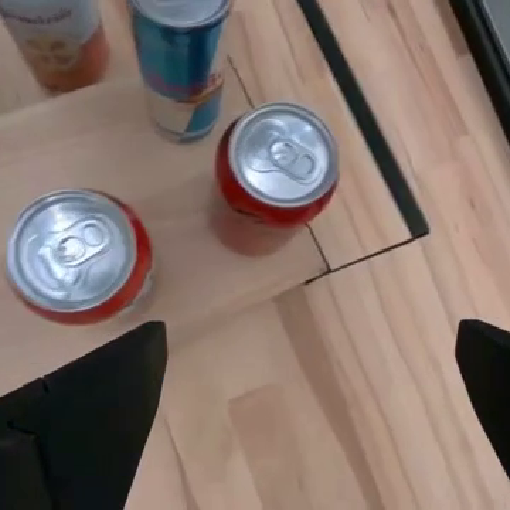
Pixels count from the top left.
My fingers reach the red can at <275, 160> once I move zero inches to the left, one inch up and five inches forward.
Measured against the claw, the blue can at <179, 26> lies left.
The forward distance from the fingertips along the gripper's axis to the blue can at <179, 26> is six inches.
